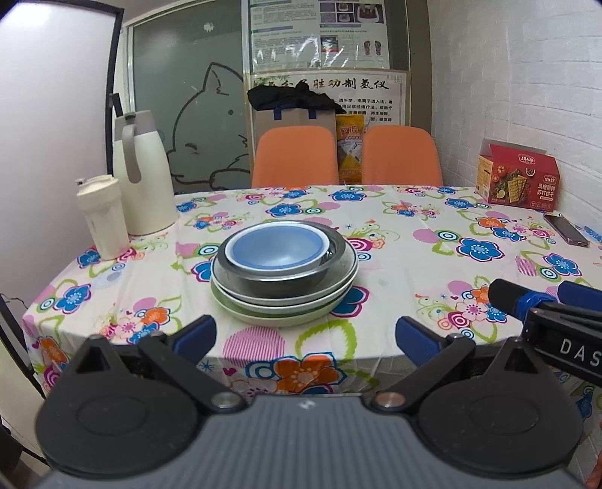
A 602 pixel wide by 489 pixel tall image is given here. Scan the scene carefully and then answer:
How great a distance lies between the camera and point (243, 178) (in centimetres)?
170.6

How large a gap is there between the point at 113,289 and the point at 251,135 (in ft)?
4.57

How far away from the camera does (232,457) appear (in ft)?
0.13

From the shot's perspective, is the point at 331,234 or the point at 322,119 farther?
the point at 322,119

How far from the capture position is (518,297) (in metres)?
0.12

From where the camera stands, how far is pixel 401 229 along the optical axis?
1.601ft

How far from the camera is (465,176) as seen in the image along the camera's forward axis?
1136 millimetres

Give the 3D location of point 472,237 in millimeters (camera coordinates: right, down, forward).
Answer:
(293, -23, 449)

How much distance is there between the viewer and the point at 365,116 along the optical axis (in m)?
1.46

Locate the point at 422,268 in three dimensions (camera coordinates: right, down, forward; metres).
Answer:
(0.155, 0.026, 0.368)

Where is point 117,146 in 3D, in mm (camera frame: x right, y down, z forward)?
(-387, -207, 433)

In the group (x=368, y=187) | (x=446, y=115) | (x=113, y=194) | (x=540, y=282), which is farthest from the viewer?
(x=446, y=115)

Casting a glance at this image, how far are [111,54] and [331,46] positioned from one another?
46.52 inches

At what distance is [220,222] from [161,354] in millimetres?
499

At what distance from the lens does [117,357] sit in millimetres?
67

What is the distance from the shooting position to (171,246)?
462 millimetres

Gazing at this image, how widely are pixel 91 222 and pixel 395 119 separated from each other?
1.57 m

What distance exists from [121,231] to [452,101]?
4.795 ft

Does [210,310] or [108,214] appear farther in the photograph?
[108,214]

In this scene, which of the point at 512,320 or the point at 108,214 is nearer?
the point at 512,320

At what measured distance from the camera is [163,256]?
1.410ft

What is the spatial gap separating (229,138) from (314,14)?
3.052 feet

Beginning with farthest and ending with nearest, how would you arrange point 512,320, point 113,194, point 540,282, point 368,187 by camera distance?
point 368,187
point 113,194
point 540,282
point 512,320
